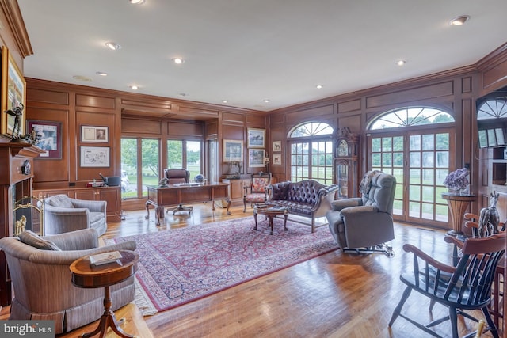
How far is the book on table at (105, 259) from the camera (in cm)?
193.8
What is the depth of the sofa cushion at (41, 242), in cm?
211.3
